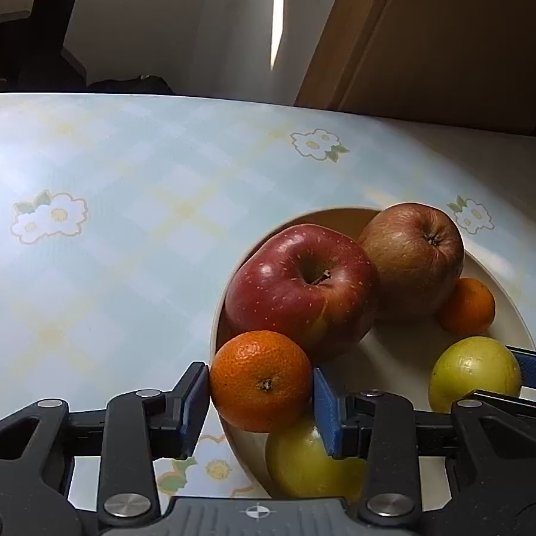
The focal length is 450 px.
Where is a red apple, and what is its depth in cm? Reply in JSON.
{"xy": [308, 285], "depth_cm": 18.0}
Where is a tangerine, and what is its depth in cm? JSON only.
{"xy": [262, 379], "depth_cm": 15.1}
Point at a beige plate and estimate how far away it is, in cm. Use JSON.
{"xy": [394, 358], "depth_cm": 23.5}
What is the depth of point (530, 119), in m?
0.475
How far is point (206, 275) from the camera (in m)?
0.241
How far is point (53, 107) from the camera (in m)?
0.286
